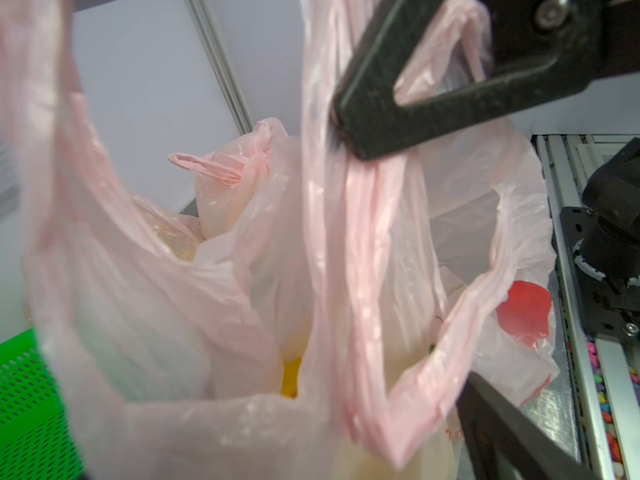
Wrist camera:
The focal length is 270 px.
### Measure the gap from the fingertips to the plastic bag at x=218, y=417. A rough figure will do. Say it as you would aloud.
Four centimetres.

